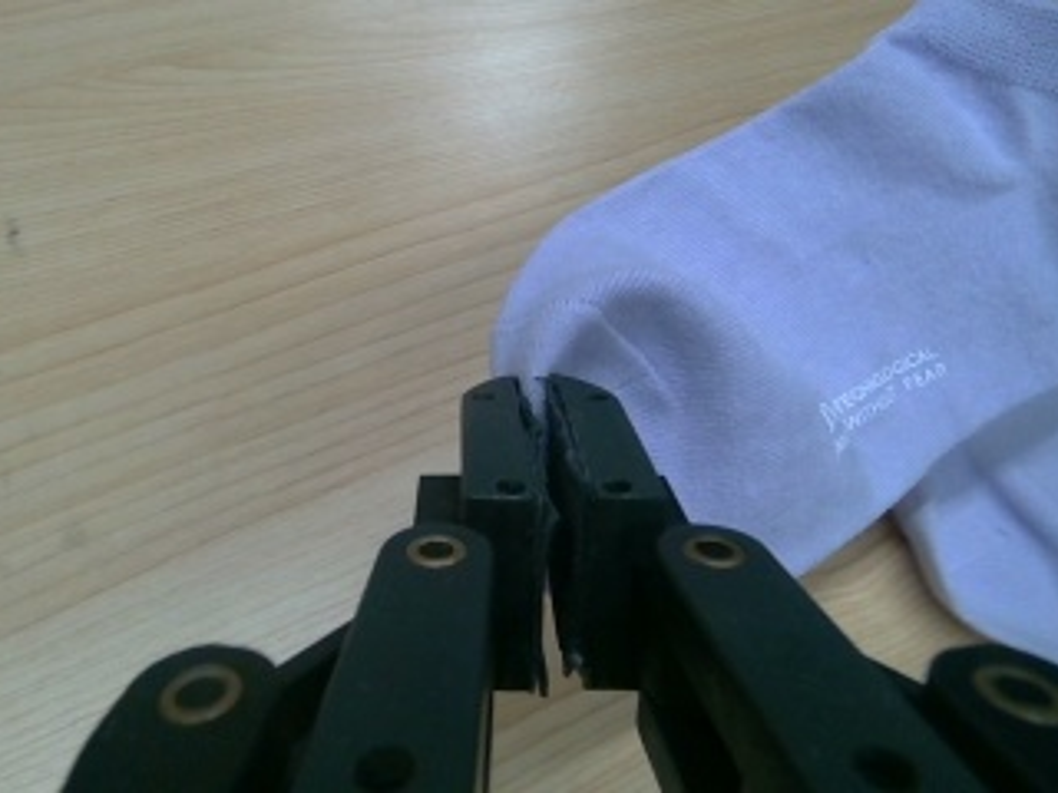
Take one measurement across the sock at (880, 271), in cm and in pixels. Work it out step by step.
True size ≈ 7.4 cm
Edge pixels: (770, 109), (984, 423)
Size in pixels = √((984 - 770)² + (423 - 109)²) = 380 px
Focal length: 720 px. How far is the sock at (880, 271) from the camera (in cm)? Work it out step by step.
Depth = focal length × true size / size in pixels = 720 × 7.4 / 380 = 14.0 cm
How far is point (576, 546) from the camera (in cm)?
7.7
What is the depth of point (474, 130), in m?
0.25
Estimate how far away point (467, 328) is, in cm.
20.6
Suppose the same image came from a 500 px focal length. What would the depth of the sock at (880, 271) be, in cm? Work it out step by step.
Depth = focal length × true size / size in pixels = 500 × 7.4 / 380 = 9.7 cm
